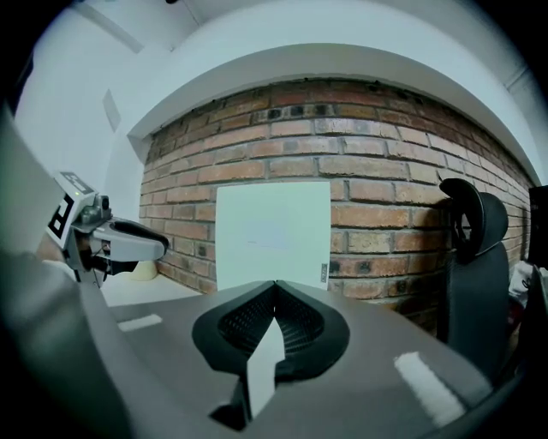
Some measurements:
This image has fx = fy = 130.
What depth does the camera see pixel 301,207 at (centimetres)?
Somewhere near 22.9 centimetres.
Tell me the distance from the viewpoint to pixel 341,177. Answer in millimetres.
Somewhere near 275 millimetres.
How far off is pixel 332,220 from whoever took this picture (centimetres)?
Looks like 27.6 centimetres.
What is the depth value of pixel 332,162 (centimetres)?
Pixel 332,162 sits about 27.9 centimetres away.
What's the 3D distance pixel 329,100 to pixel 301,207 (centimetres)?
I get 33.5 centimetres.
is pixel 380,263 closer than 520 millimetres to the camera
yes
